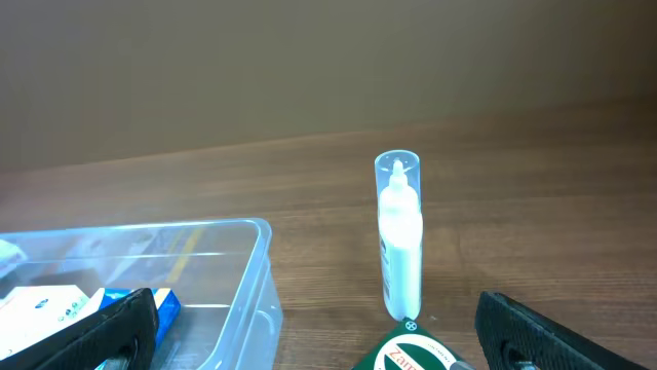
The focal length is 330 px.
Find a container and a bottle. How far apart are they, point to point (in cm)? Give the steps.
Container: pixel (201, 258), depth ~ 29.7 cm
Bottle: pixel (397, 162), depth ~ 21.0 cm
Gap across the image ~ 17.5 cm
Depth gap = 29.7 - 21.0 = 8.7 cm
Total distance = sqrt(gap across the image**2 + depth gap**2) = sqrt(17.5**2 + 8.7**2) = 19.5 cm
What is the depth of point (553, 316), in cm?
25.6
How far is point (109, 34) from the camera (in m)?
0.546
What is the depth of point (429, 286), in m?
0.298
